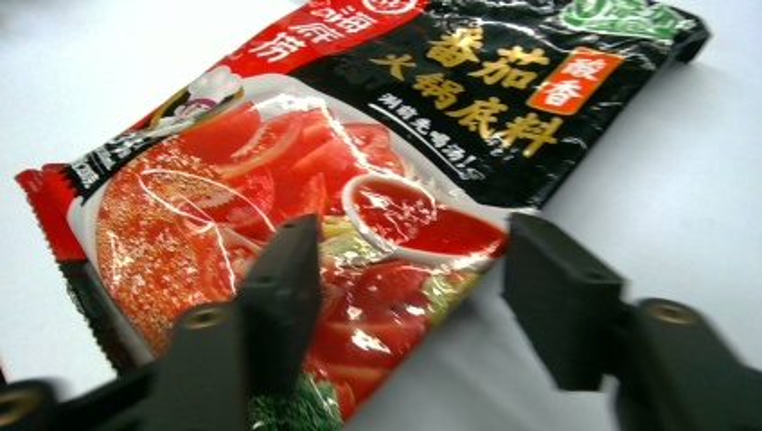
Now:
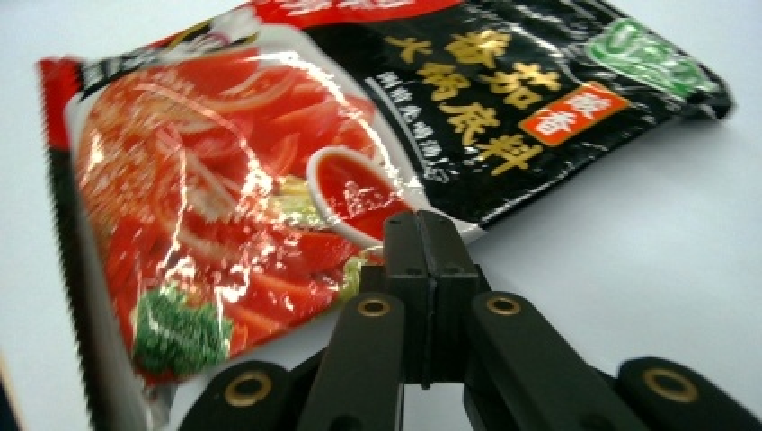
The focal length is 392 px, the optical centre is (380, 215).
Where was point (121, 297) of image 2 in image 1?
hidden
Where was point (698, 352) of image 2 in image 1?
hidden
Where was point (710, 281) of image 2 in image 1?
[651, 241]
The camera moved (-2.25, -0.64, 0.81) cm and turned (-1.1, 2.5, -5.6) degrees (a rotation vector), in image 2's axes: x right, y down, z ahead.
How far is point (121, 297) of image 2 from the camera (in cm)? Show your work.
Same point in image 1: hidden, so can't triangulate
Depth: about 11.2 cm
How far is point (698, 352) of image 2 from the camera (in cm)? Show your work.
Same point in image 1: hidden, so can't triangulate
Depth: about 11.4 cm
